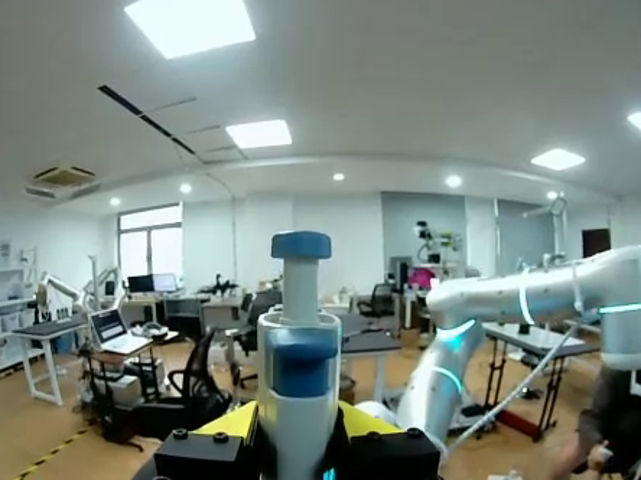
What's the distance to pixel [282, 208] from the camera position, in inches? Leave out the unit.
208.4
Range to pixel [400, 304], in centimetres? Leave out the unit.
481.4
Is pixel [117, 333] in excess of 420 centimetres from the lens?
No.
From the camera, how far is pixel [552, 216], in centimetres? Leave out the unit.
530.3
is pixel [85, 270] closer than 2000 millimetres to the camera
No.
